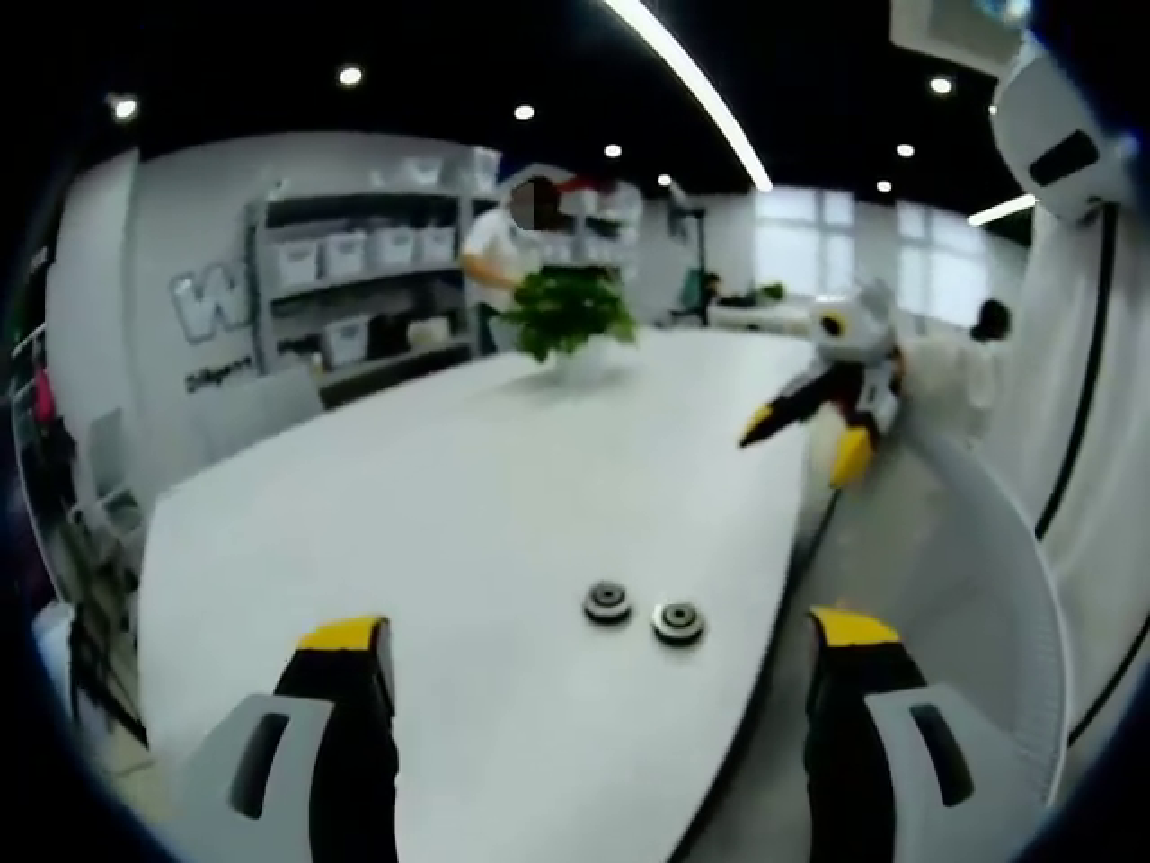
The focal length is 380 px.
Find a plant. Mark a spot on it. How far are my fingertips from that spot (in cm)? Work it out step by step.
Where the fingertips would meet: pixel (598, 620), depth ≈ 11.6 cm
Plant: pixel (572, 306), depth ≈ 90.3 cm
Forward = object depth - fingertip depth = 90.3 - 11.6 = 78.7 cm
Right of the fingertips ≈ -4.2 cm
Down from the fingertips ≈ -39.2 cm
Distance = √(forward² + right² + down²) = √(78.7² + (-4.2)² + (-39.2)²) = 88.0 cm
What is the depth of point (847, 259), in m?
3.719
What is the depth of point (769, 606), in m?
0.303
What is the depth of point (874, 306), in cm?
24.4
